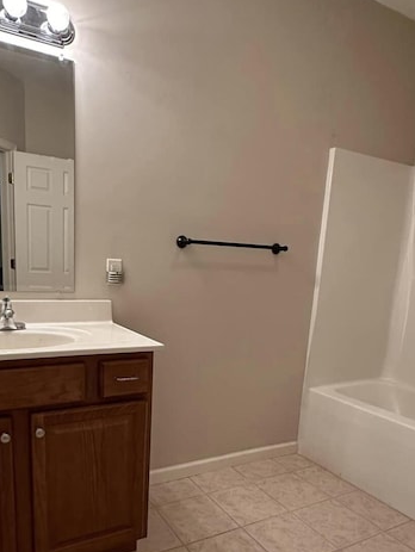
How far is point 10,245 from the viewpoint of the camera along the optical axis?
1515 millimetres

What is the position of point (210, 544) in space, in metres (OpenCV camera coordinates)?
(0.01, 1.07, 1.46)

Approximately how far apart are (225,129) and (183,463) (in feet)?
5.29

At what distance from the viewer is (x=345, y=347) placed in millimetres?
2478

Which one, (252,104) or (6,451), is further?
(252,104)

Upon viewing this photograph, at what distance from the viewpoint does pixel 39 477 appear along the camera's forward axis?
1.10m

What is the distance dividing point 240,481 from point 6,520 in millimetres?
1244

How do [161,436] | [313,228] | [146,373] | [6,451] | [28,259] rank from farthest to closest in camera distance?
[313,228] → [161,436] → [28,259] → [146,373] → [6,451]

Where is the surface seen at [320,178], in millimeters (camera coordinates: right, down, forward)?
(570, -470, 2323)

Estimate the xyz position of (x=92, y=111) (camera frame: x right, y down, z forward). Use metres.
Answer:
(-0.45, -0.61, 1.68)

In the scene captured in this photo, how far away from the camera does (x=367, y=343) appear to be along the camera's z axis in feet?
8.46

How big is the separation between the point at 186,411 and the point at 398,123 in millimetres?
2013

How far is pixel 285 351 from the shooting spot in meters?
2.27

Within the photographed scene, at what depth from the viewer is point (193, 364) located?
196 centimetres

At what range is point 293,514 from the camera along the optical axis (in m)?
1.72

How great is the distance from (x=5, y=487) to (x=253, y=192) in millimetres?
1650

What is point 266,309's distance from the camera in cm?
218

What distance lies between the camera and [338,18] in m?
2.32

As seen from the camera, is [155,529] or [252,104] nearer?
[155,529]

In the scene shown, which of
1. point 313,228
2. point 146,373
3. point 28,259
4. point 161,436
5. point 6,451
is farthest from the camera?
point 313,228

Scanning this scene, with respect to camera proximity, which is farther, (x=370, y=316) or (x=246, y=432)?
(x=370, y=316)

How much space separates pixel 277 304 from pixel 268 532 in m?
1.12

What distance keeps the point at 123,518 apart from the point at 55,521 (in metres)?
0.24
